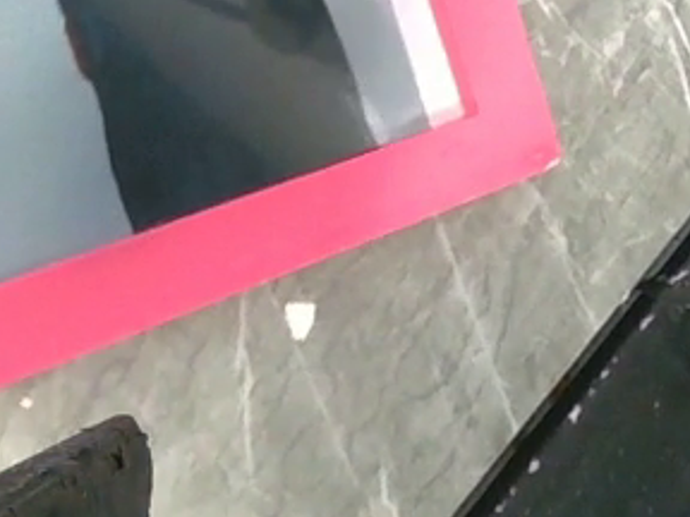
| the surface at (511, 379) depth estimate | 300 millimetres |
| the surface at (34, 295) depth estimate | 243 millimetres |
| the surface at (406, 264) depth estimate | 287 millimetres |
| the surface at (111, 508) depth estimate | 138 millimetres |
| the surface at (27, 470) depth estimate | 123 millimetres |
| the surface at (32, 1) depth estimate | 244 millimetres |
